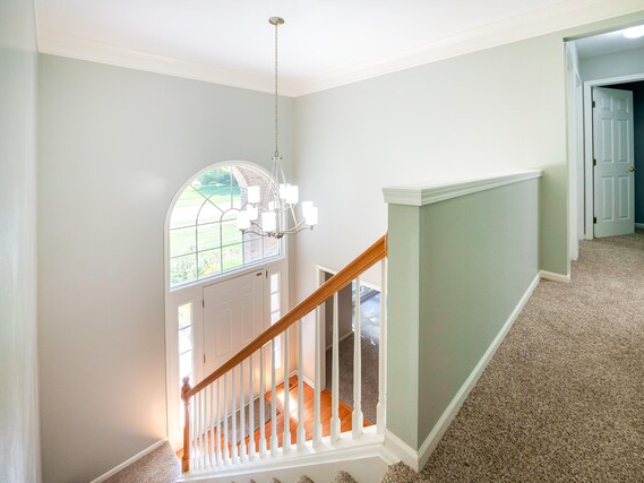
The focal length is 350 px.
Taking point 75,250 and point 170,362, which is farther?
point 170,362

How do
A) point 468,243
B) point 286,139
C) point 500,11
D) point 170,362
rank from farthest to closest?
point 286,139 → point 170,362 → point 500,11 → point 468,243

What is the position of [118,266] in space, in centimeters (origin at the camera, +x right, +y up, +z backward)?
(-201, -25, -347)

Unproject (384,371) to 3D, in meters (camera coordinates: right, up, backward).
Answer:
(0.25, -0.51, -1.36)

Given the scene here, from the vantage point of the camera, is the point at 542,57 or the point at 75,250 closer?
the point at 542,57

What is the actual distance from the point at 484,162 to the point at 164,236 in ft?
10.8

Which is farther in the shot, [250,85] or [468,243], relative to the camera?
[250,85]

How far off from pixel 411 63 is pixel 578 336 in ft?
9.48

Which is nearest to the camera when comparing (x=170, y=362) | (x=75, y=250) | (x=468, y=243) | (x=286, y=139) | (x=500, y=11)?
(x=468, y=243)

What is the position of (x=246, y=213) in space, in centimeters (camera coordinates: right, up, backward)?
(-60, 23, -277)

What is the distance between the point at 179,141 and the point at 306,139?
1.70 m

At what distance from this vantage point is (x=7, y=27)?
0.94 m

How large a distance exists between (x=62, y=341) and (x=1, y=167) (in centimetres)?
306

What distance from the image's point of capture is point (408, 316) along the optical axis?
120 centimetres

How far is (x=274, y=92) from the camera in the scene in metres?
4.58

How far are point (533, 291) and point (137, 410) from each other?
3990 millimetres

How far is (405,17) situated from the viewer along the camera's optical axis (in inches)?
110

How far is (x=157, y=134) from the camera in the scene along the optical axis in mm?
3610

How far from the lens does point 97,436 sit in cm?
345

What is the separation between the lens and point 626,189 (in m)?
4.45

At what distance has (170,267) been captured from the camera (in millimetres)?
3880

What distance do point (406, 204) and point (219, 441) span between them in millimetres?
2453

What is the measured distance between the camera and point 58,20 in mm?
2776
